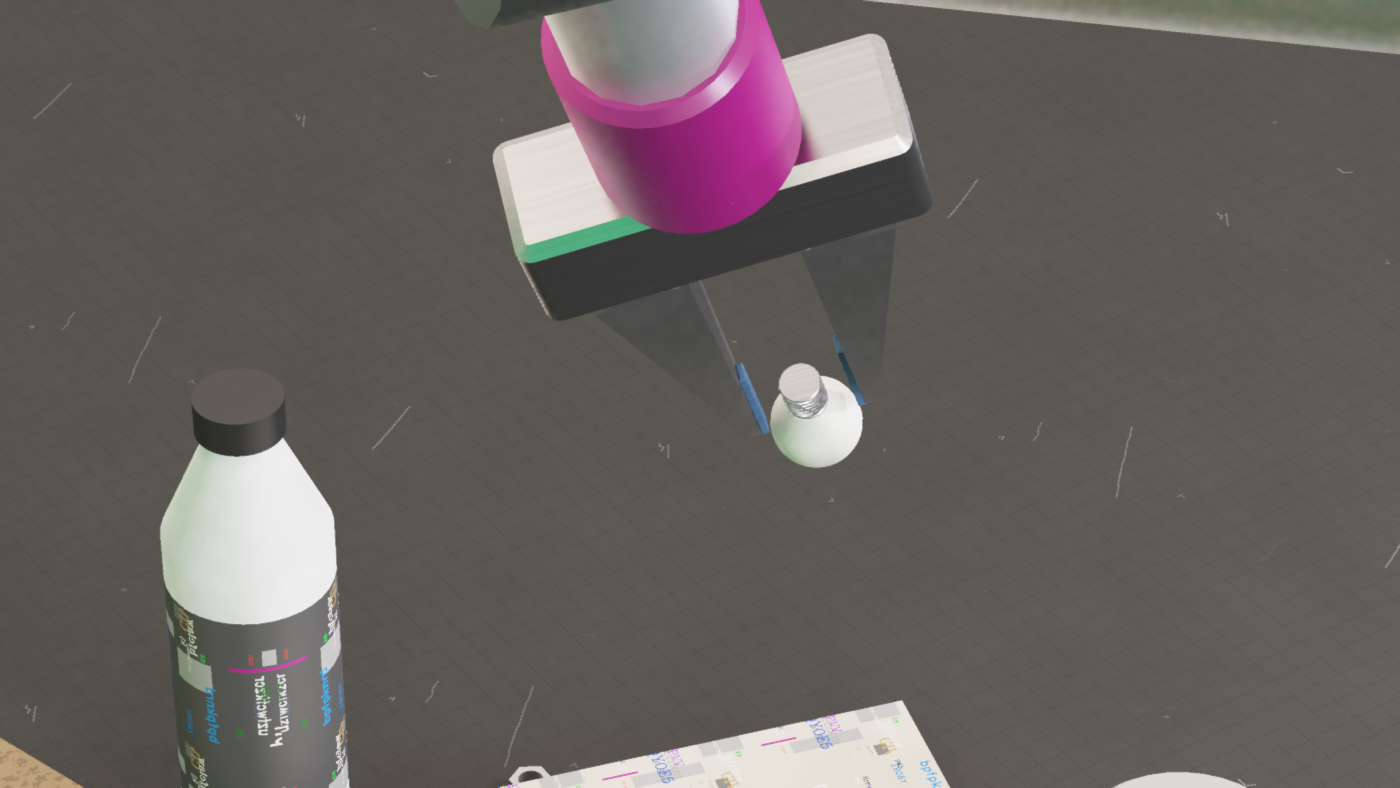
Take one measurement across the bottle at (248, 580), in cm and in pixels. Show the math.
Real size ≈ 5.6 cm
Edges: (164, 586), (336, 575)
Size in pixels = √((336 − 164)² + (586 − 575)²) = 172 px
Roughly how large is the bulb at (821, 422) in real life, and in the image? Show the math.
Real size ≈ 2.5 cm
Edges: (776, 400), (857, 441)
Size in pixels = √((857 − 776)² + (441 − 400)²) = 91 px
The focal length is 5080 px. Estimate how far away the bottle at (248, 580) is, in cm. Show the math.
Distance from the camera = focal length × real size ÷ size in pixels = 5080 × 5.6 ÷ 172 = 165.4 cm
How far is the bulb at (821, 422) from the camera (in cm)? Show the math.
Distance from the camera = focal length × real size ÷ size in pixels = 5080 × 2.5 ÷ 91 = 139.6 cm
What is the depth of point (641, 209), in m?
1.218
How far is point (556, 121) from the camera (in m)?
2.074
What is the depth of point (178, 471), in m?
1.889
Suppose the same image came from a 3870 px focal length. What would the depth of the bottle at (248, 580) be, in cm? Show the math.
Distance from the camera = focal length × real size ÷ size in pixels = 3870 × 5.6 ÷ 172 = 126.0 cm
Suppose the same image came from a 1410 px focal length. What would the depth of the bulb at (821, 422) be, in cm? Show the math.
Distance from the camera = focal length × real size ÷ size in pixels = 1410 × 2.5 ÷ 91 = 38.7 cm
